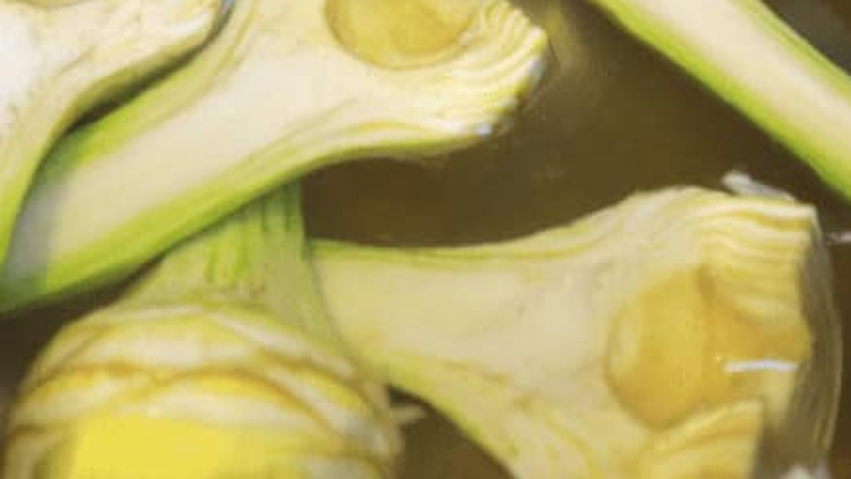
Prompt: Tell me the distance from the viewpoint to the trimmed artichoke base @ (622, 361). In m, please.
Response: It's about 0.275 m away.

